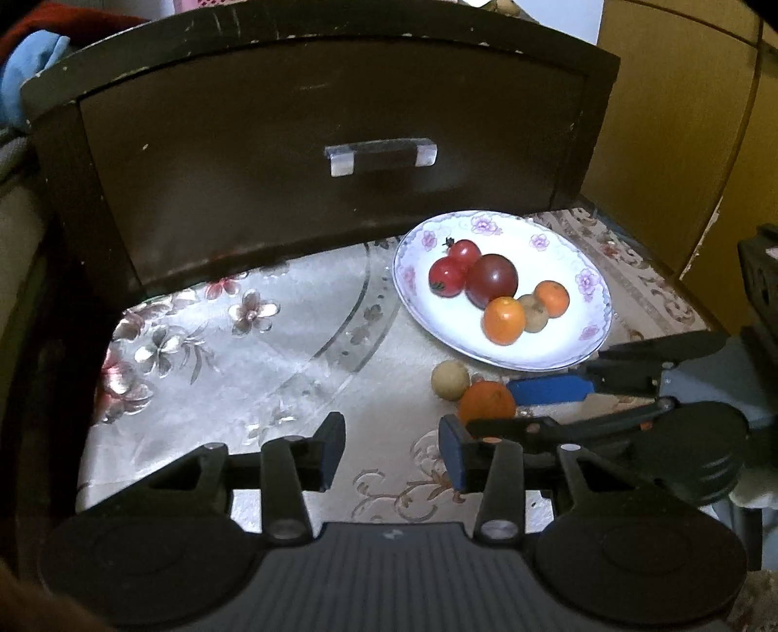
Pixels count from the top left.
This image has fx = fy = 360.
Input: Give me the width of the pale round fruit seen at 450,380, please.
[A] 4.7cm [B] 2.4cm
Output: [B]
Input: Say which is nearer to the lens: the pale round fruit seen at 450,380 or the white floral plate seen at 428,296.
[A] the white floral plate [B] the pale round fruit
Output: [B]
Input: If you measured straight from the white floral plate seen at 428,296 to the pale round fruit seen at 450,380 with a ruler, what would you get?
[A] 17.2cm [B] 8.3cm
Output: [B]
